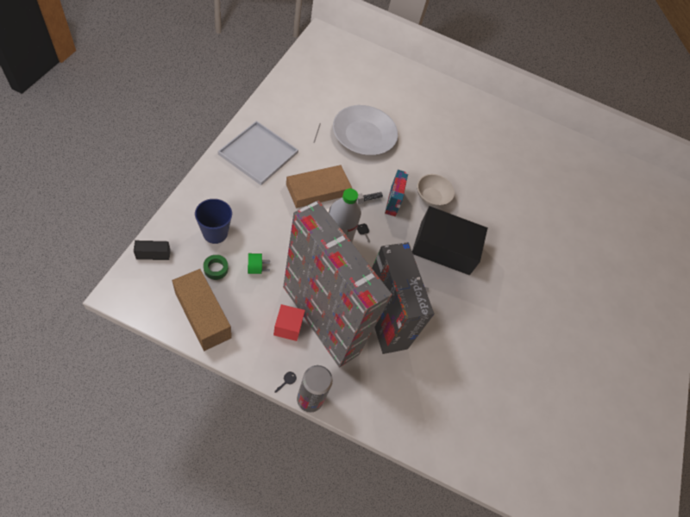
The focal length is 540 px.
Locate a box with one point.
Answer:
[202, 309]

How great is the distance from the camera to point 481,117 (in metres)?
1.534

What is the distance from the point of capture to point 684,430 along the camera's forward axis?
115.2 cm

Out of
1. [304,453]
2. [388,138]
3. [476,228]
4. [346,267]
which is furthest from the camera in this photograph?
[304,453]

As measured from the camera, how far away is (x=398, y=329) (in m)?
1.012

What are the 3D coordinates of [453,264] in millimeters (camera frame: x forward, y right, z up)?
(1245, 251, -15)

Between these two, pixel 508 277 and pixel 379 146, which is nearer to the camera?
pixel 508 277

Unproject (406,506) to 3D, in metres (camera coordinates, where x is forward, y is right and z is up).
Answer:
(1.695, 0.195, -0.782)

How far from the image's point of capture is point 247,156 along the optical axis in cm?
132.4

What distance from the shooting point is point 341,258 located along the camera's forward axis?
88.9cm

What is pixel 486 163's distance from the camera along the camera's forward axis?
144.8 cm

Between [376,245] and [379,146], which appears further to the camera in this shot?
[379,146]

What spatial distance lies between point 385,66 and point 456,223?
600 mm

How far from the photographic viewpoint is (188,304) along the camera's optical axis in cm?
104.3

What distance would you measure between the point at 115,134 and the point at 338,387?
1673mm

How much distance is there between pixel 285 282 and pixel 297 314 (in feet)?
0.277

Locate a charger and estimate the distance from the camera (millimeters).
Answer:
(256, 264), 1141 millimeters

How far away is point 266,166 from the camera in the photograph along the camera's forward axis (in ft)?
4.324

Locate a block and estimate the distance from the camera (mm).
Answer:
[288, 322], 1073 mm

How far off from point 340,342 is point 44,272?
1357 millimetres
